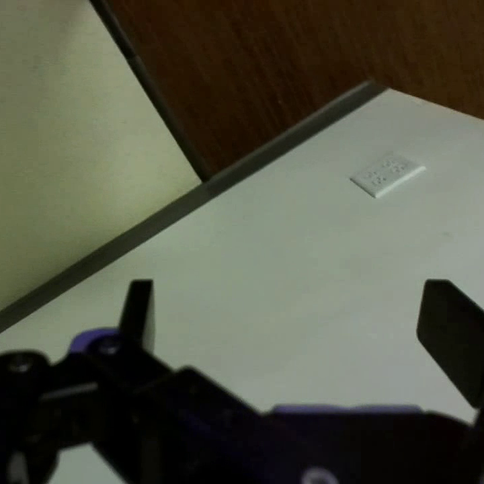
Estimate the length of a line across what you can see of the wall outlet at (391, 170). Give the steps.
Real size ≈ 12.1 cm
Edges: (361, 189), (409, 159)
Size in the image = √((409 − 361)² + (189 − 159)²) = 57 px
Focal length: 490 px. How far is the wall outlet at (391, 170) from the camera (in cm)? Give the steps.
Distance from the camera = focal length × real size / size in the image = 490 × 12.1 / 57 = 104.0 cm
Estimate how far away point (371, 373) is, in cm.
72.8
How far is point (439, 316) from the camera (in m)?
0.15
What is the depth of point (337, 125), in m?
1.35
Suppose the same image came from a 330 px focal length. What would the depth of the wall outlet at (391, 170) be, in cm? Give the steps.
Distance from the camera = focal length × real size / size in the image = 330 × 12.1 / 57 = 70.1 cm
